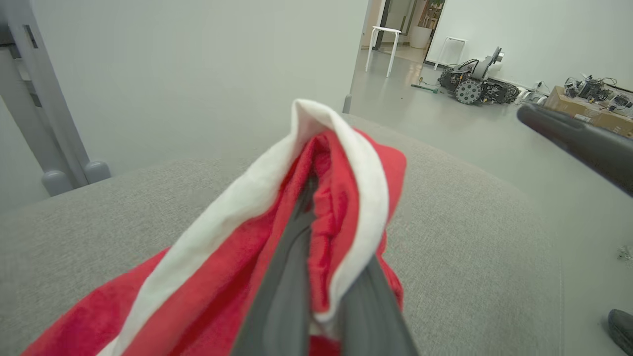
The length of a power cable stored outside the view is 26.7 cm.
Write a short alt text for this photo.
A gripper pinches a fold of red and white fabric above a grey textured surface, with a wheeled machine in the background.
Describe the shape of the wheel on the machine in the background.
The wheel is round.
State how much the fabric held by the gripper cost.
I can't tell what the fabric cost from the photo.
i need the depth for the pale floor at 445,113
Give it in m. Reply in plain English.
About 2.26 m.
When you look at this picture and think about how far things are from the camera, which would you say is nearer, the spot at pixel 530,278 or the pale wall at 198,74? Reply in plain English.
The spot at pixel 530,278.
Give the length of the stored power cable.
26.7 cm
